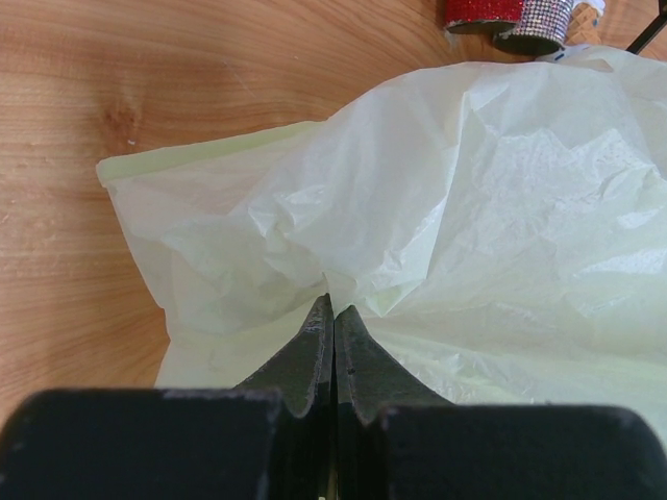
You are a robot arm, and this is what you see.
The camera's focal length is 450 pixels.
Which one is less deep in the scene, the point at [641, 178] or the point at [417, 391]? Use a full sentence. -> Comparing the point at [641, 178] and the point at [417, 391], the smaller distance from the camera belongs to the point at [417, 391].
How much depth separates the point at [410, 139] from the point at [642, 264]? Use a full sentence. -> From the camera, the point at [642, 264] is more distant than the point at [410, 139] by 5.2 centimeters.
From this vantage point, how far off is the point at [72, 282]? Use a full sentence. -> In this image, the depth of the point at [72, 282] is roughly 18.2 centimeters.
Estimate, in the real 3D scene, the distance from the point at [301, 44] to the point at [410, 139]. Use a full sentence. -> The distance from the point at [301, 44] to the point at [410, 139] is 10.3 centimeters.
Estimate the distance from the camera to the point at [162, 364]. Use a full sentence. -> From the lens, the point at [162, 364] is about 20.6 centimeters away.
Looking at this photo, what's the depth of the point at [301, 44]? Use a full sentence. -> Looking through the camera, the point at [301, 44] is about 21.1 centimeters away.
